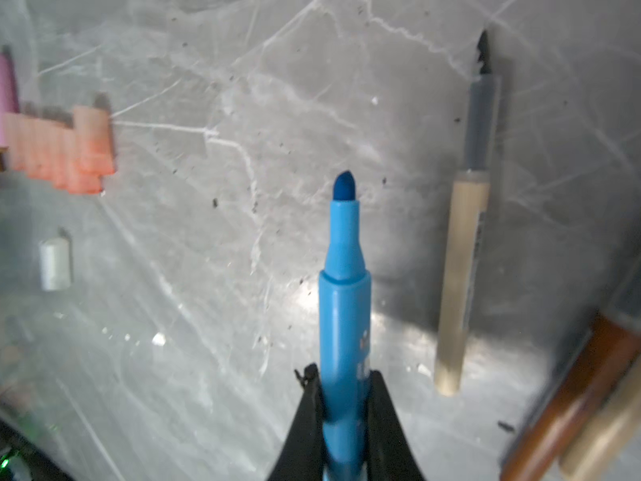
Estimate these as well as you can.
Q: Depth reading at the spot at [424, 156]? I need it in cm. A rough figure will do.
A: 10 cm
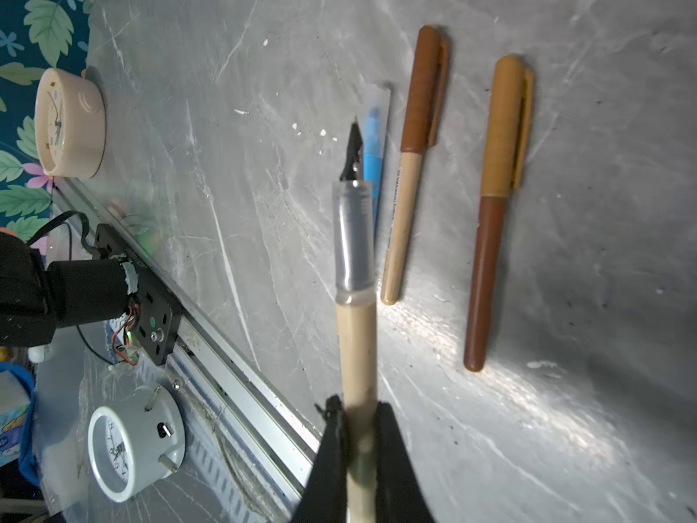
Q: Depth reading at the spot at [370, 354]? I need it in cm. A rough figure will do.
A: 8 cm
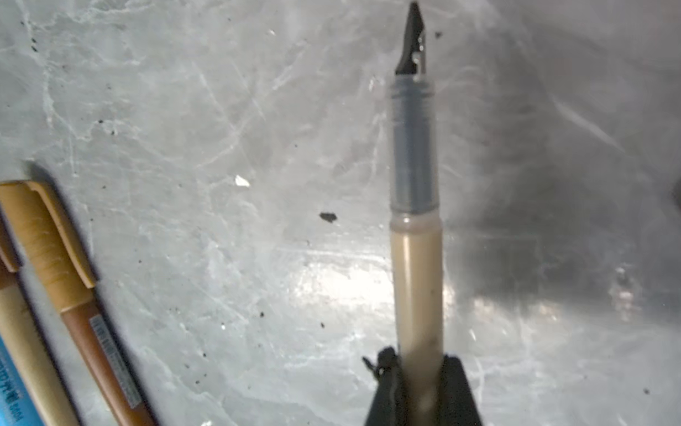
Q: Depth reading at the gold cap at [47, 244]? I need it in cm. A rough figure will do.
A: 19 cm
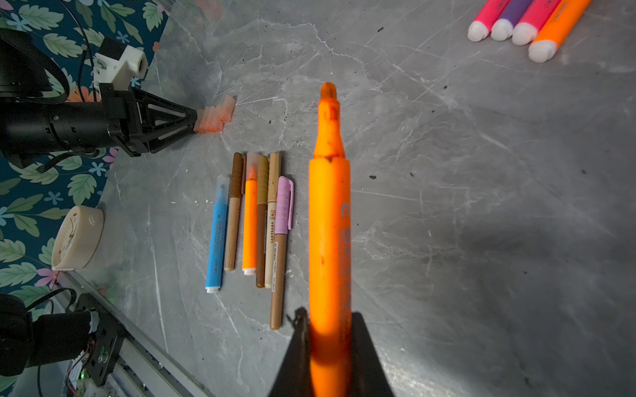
Q: Depth reading at the uncapped orange felt-tip pen at [329, 215]? I need it in cm. A rough figure will do.
A: 7 cm
